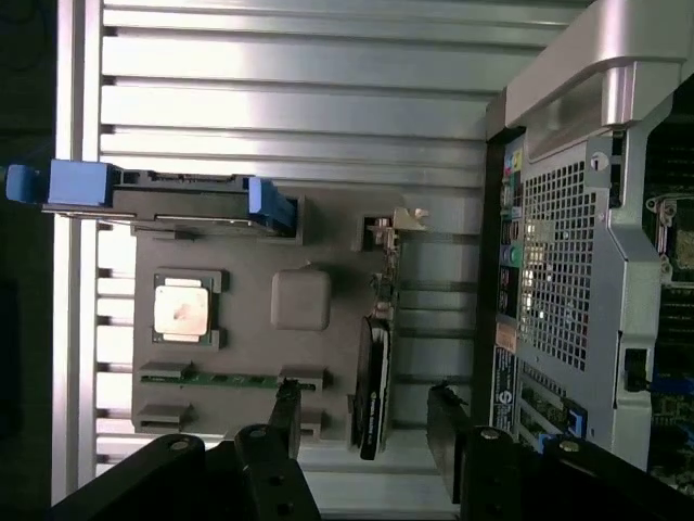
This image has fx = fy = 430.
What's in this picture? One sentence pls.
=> A robot gripper's view of computer parts in a grey holder on a ribbed metal surface, next to a silver computer case.
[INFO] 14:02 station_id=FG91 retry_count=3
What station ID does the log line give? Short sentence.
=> The station ID is FG91.
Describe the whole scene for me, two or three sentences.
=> A grey holder with computer parts in it sits on a ribbed metal surface, including a processor, a green circuit stick and a black card with a metal bracket. To the right is a silver computer case with a perforated panel and its insides partly visible. Black gripper fingers come in from the bottom edge.
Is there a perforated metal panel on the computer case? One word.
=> Yes
does the point at (159,35) sit further than 20 centimetres away from the lens
=> yes
What distance is the point at (206,148) from the camera at, in centimeters?
=> roughly 35.4 centimetres
camera to the gpu located at (373,379) distance pls
Measure in centimeters.
=> roughly 27.9 centimetres
